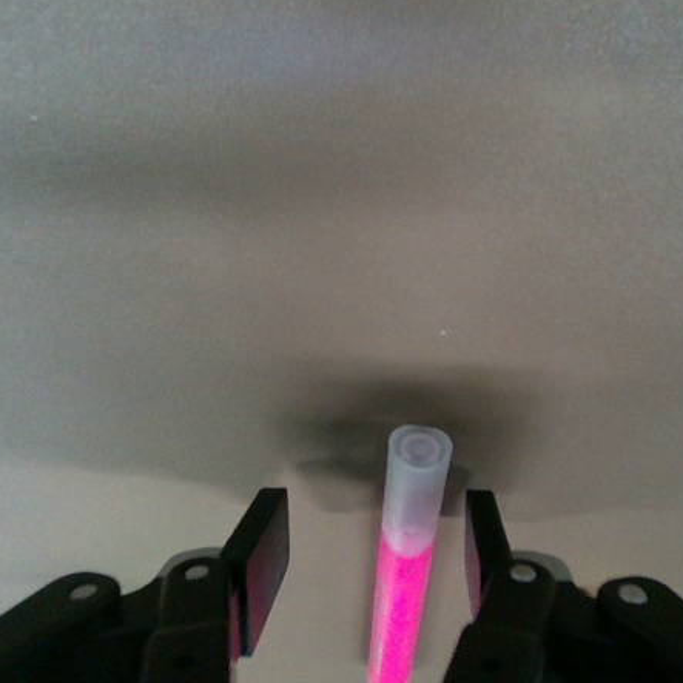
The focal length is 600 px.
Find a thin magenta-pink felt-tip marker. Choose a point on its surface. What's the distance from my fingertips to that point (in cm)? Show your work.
Where the fingertips would meet: pixel (373, 545), depth ≈ 16.4 cm
Thin magenta-pink felt-tip marker: pixel (404, 598), depth ≈ 16.7 cm
Forward = object depth - fingertip depth = 16.7 - 16.4 = 0.3 cm
Right of the fingertips ≈ 0.8 cm
Down from the fingertips ≈ 1.6 cm
Total distance = √(forward² + right² + down²) = √(0.3² + 0.8² + 1.6²) = 1.8 cm
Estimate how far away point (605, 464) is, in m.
0.149
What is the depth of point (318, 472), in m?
0.160
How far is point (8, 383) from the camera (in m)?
0.150
